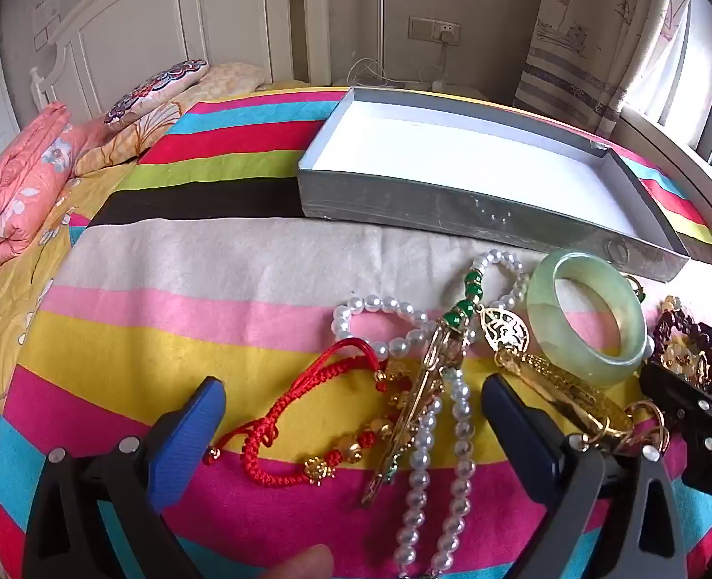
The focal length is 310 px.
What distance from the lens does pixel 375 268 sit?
0.506 feet

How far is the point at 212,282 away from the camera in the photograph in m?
0.15

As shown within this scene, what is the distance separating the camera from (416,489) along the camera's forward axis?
0.296 feet

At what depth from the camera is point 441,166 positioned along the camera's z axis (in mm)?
213

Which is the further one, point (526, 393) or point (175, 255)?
point (175, 255)

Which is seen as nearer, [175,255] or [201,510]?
[201,510]

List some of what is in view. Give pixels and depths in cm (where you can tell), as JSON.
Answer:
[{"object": "grey box", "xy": [494, 216], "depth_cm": 15.0}, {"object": "pale green jade bangle", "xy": [588, 315]}, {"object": "pearl necklace", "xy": [419, 478]}, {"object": "gold hairpin", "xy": [419, 405], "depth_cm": 9.8}, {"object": "red cord bracelet", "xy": [305, 435]}]

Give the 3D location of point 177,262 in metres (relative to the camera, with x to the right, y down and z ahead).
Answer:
(-0.105, -0.016, 0.158)

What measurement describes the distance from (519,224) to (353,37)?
40.94 inches

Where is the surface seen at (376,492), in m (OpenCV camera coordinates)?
(0.007, 0.070, 0.089)

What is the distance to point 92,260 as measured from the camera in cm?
16.3

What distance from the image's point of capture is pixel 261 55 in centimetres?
80.1

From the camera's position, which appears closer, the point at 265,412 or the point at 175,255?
the point at 265,412

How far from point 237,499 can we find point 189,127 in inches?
14.77

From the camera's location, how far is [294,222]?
0.577ft

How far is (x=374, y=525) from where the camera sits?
0.08 m

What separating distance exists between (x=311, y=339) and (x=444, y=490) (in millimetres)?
83

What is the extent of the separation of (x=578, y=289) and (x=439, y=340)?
0.11 metres
